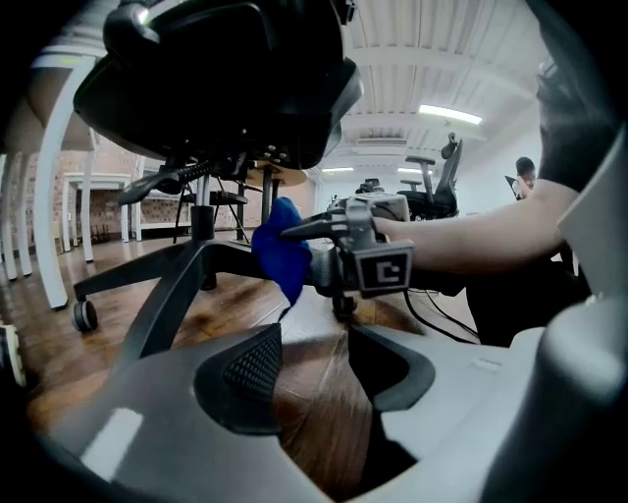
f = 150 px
camera range to point [305, 328] ... 287 mm
camera depth of point [331, 326] ... 297 mm
camera distance point [257, 206] minus point [262, 249] ... 3333 mm
measured depth of point [343, 342] ... 250 mm
farther from lens, point [308, 346] or point [207, 305] ... point [207, 305]
point [305, 328] ↔ point [331, 326] distance ... 55 mm
